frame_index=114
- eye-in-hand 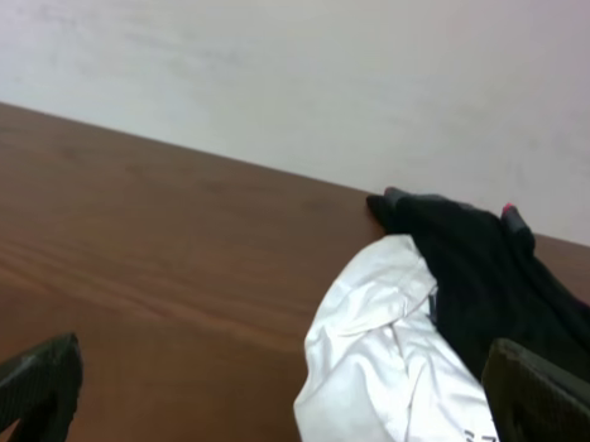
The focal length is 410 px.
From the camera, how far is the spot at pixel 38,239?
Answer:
The depth at the spot at pixel 38,239 is 14.6 in.
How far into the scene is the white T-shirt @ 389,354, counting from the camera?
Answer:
The z-distance from the camera to the white T-shirt @ 389,354 is 12.1 in.
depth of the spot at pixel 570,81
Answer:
In this image, the depth of the spot at pixel 570,81 is roughly 20.8 in.
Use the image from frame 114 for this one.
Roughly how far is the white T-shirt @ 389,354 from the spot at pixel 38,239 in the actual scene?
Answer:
In the real scene, the white T-shirt @ 389,354 and the spot at pixel 38,239 are separated by 12.8 in, point to point.
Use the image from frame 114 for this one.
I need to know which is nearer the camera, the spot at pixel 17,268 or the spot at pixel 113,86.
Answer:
The spot at pixel 17,268 and the spot at pixel 113,86 differ in depth, and the closer of them is the spot at pixel 17,268.
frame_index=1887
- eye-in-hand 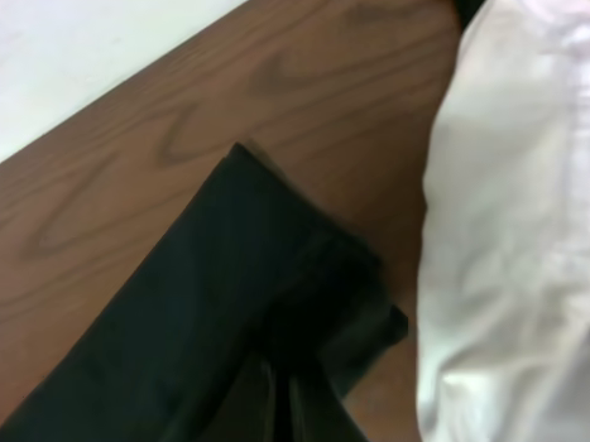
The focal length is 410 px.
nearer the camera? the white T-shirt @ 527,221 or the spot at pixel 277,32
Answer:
Weighing the white T-shirt @ 527,221 against the spot at pixel 277,32 for camera distance, the nearer is the white T-shirt @ 527,221.
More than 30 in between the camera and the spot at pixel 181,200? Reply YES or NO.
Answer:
NO
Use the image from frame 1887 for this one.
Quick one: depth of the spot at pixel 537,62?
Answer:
The spot at pixel 537,62 lies at roughly 7.8 in from the camera.
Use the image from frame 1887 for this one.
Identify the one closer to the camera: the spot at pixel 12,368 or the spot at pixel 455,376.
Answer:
Between the spot at pixel 12,368 and the spot at pixel 455,376, the one that comes first in depth is the spot at pixel 455,376.
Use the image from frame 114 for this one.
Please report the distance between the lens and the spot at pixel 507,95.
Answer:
The estimated depth of the spot at pixel 507,95 from the camera is 21.4 in.
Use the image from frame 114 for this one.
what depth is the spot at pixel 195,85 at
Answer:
From where the picture was taken, the spot at pixel 195,85 is about 22.8 in away.
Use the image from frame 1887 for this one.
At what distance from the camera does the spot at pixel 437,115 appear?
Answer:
The spot at pixel 437,115 sits 8.4 in from the camera.
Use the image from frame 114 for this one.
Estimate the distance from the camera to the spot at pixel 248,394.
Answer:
Relative to the camera, the spot at pixel 248,394 sits at a depth of 11.1 in.
